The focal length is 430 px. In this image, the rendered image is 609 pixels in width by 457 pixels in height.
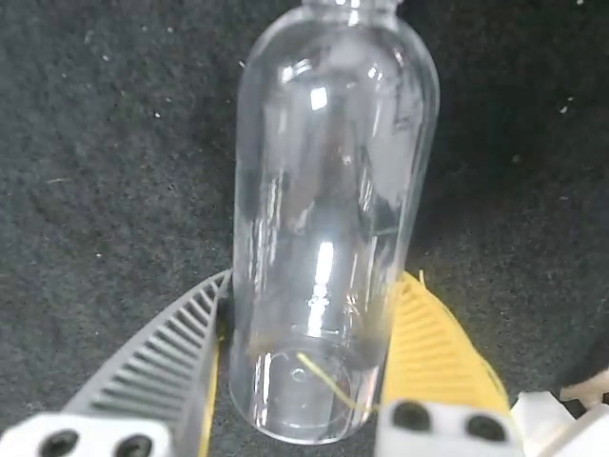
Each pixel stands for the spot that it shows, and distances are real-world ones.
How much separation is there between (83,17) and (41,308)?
9.4cm

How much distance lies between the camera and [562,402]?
0.161 m

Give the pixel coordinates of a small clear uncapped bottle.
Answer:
[328, 219]

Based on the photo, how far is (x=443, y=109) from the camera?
12.0 centimetres

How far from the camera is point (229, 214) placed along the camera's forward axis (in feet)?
0.435

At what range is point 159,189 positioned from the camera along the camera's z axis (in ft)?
0.425

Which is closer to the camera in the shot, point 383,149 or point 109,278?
point 383,149

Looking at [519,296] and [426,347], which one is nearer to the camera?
[426,347]

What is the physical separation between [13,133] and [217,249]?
6.6 centimetres

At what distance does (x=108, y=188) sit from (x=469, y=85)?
106 millimetres

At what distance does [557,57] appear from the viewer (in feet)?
0.374

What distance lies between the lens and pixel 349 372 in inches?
4.17

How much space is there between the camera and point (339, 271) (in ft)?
0.325

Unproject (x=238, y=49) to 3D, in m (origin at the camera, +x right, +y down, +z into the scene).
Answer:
(-0.014, -0.045, 0.113)

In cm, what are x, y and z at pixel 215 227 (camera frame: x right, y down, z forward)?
(-2.4, 0.1, 13.4)

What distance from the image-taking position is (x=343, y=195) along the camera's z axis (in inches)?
3.66

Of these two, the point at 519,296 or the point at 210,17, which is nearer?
the point at 210,17

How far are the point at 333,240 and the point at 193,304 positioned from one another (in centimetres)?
4.1
